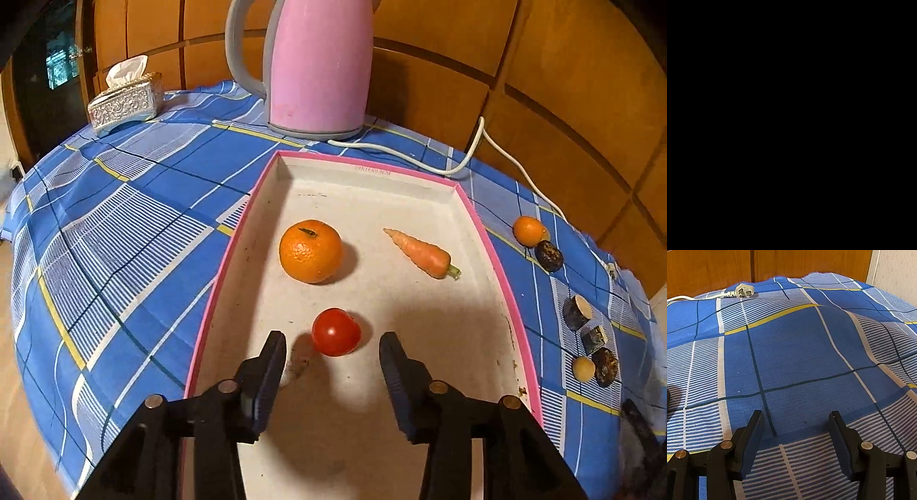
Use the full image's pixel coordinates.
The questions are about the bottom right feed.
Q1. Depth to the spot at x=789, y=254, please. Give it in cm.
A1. The camera is 34 centimeters from the spot at x=789, y=254.

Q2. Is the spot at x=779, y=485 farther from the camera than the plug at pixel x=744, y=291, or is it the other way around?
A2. The farther one is the plug at pixel x=744, y=291.

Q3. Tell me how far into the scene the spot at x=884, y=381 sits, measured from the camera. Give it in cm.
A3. Roughly 15 centimeters from the viewpoint.

